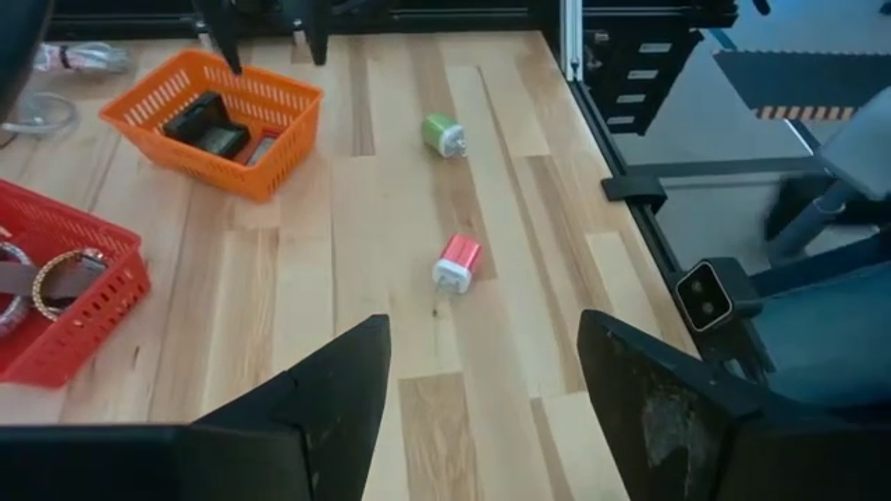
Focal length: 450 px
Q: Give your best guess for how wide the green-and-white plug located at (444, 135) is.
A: 4.2 cm, roughly.
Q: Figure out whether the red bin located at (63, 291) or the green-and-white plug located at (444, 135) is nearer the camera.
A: That would be the red bin.
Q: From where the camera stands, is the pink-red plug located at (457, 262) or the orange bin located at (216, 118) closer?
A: The pink-red plug, I think.
